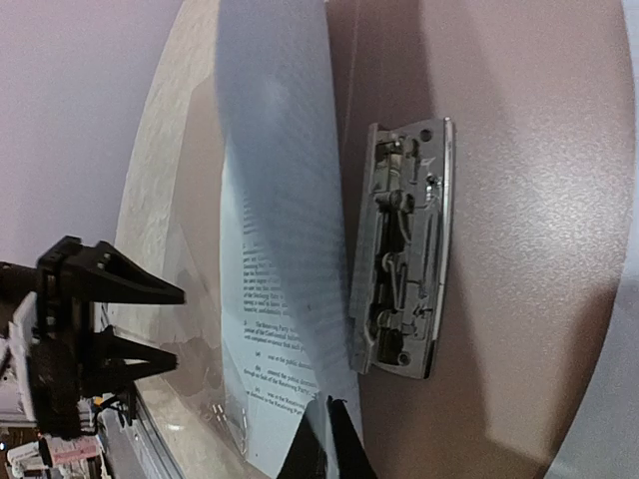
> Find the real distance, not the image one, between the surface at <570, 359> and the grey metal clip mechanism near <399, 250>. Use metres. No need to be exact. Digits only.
0.07
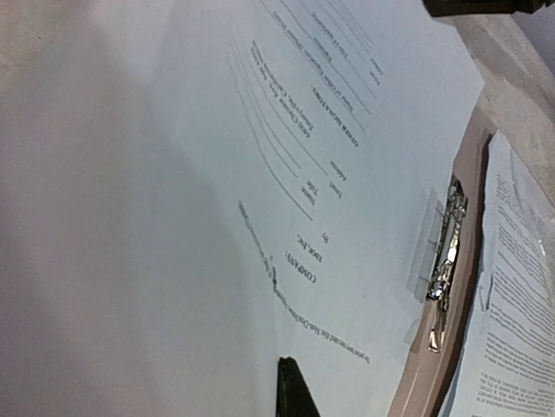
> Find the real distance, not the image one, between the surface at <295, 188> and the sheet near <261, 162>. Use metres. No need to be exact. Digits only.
0.02
